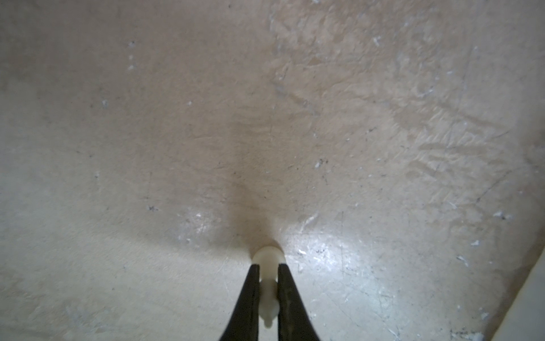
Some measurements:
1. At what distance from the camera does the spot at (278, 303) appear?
8.2 cm, roughly.
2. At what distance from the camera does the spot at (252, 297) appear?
7.2 cm, roughly.
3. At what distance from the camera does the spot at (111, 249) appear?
10.6 cm, roughly.
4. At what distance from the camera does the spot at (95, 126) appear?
9.3 cm, roughly.
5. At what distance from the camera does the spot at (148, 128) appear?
9.5 cm, roughly.
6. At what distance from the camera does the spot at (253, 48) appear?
9.0 cm, roughly.
